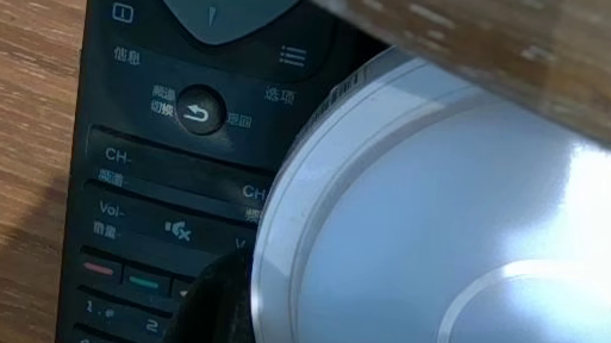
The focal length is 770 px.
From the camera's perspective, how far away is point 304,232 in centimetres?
8.6

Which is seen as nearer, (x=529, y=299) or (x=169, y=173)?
(x=529, y=299)

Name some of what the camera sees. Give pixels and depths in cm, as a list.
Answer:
- black remote control [154, 154]: 14.7 cm

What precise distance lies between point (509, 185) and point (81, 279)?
0.108m

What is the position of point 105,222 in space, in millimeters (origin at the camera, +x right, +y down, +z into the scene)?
(-38, 10, 154)

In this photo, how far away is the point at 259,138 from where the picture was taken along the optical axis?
14.2 cm

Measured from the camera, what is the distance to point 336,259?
3.38 inches

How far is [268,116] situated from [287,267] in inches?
2.22

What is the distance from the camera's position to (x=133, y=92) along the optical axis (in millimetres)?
145

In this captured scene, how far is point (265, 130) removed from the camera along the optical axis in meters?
0.141

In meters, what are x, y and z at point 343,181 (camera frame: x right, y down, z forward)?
(0.004, 0.001, 0.084)

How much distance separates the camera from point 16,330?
187 mm

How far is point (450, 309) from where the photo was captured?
84mm

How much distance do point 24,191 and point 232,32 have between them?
2.73 inches

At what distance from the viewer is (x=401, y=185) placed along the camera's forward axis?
0.082m

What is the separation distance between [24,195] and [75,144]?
0.032 meters
